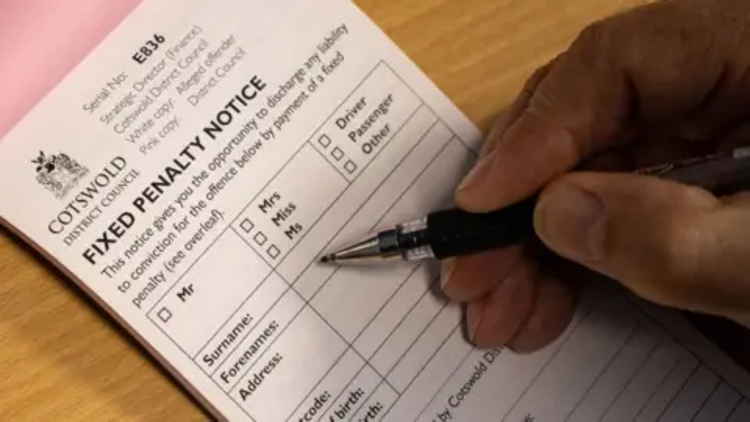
Looking at this photo, what's the depth of the point at (264, 246)? Tell me briefly.
Answer:
About 14.4 inches.
In three-dimensional space, how far apart are the pen grip located at (480, 228) and the metal pen cone located at (366, 250)? Tell me briefly.
Answer:
Around 1.1 inches, point to point.
What depth does the camera see the metal pen cone located at (366, 250) at? Tell me briefly.
Answer:
The depth is 14.3 inches.
How far into the scene is the pen grip, counting from the camera? Tell me briefly.
Answer:
It's about 14.1 inches away.
